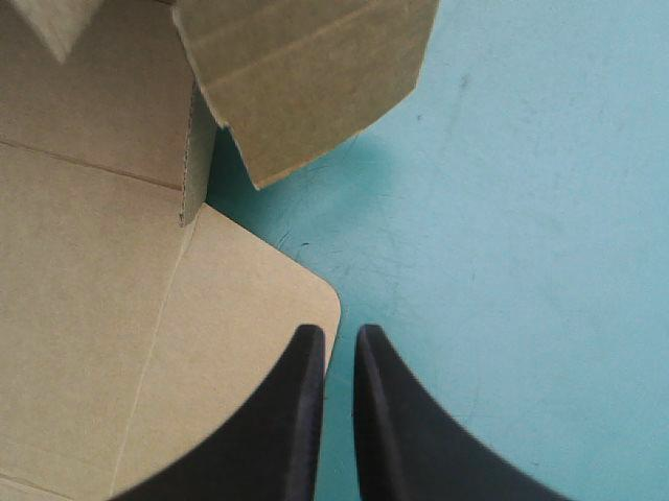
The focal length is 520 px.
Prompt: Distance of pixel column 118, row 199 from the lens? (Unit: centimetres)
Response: ~27.7 centimetres

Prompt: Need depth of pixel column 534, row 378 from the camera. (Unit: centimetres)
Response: ~29.3 centimetres

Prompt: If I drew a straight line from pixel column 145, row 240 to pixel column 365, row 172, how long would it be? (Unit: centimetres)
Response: ~13.3 centimetres

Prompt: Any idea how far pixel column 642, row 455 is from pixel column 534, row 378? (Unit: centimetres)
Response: ~6.9 centimetres

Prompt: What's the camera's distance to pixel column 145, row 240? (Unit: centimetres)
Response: ~27.6 centimetres

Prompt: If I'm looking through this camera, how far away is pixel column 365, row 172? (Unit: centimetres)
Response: ~31.8 centimetres

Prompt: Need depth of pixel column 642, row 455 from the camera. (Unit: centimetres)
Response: ~28.5 centimetres

